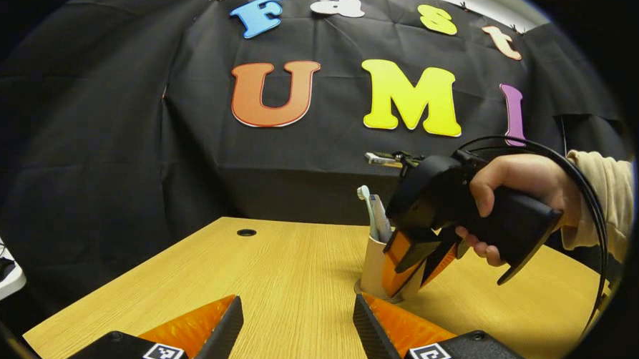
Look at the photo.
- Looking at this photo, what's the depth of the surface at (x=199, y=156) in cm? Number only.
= 61
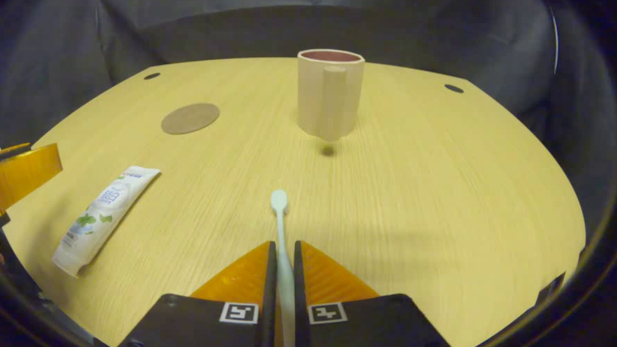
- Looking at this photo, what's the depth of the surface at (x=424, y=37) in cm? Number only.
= 46
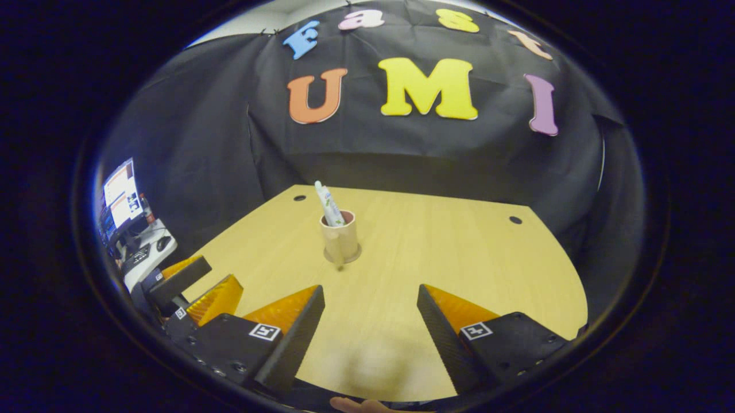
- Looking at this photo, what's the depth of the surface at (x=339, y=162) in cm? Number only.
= 70
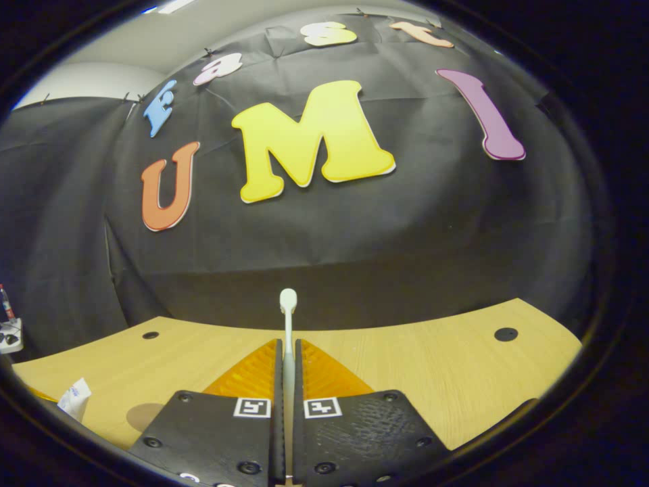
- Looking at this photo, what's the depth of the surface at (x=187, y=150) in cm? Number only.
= 53
